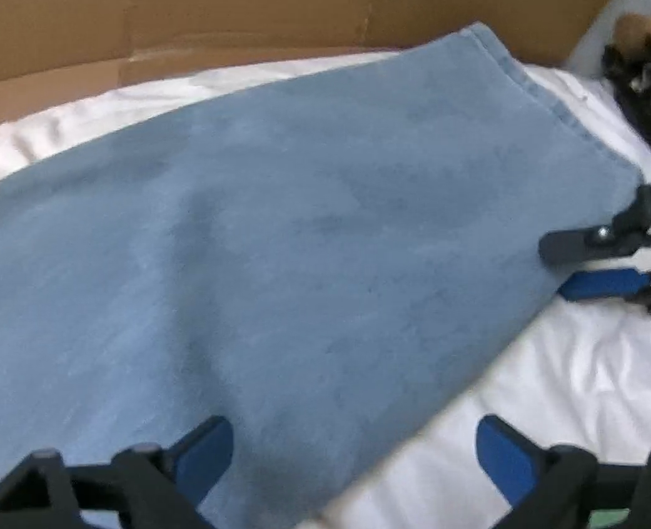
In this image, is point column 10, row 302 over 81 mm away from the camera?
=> yes
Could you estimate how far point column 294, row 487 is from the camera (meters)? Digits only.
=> 0.185
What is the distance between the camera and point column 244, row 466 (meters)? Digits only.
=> 0.184
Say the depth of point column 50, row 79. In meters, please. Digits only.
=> 0.345
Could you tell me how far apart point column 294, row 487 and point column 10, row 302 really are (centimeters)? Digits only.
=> 16.9
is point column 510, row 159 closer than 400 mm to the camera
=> yes
